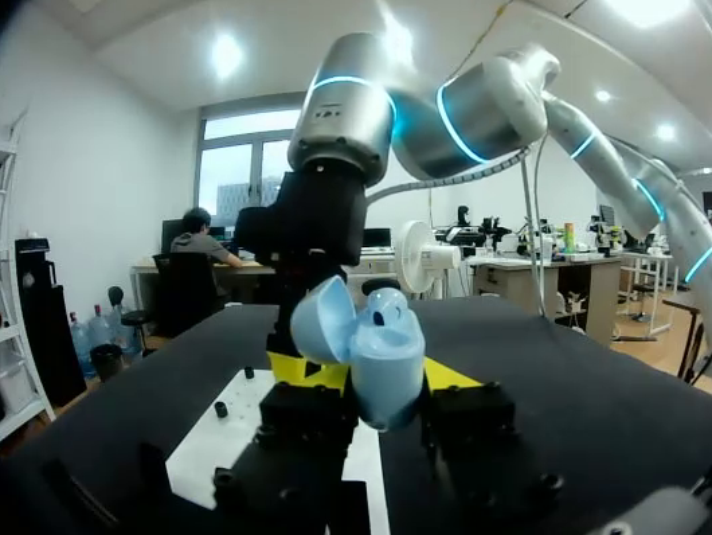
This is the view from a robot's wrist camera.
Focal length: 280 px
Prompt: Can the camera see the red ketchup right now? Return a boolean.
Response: false

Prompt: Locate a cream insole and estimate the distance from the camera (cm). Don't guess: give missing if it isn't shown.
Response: missing

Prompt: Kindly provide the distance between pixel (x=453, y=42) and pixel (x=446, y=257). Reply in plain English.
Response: They're about 193 cm apart.

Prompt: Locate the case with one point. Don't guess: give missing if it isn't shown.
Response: (x=371, y=348)

